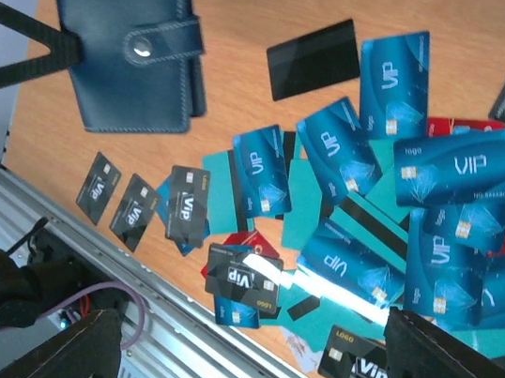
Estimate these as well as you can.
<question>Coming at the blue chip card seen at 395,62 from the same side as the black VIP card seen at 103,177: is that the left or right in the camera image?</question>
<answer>left</answer>
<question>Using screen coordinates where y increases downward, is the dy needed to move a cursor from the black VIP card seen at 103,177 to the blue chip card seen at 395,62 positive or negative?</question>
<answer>negative</answer>
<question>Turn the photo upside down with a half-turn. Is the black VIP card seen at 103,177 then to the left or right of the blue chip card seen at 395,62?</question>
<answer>right</answer>
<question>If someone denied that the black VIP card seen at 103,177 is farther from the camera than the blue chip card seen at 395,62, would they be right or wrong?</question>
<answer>wrong</answer>
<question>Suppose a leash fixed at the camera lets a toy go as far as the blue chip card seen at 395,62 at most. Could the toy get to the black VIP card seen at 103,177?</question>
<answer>no</answer>
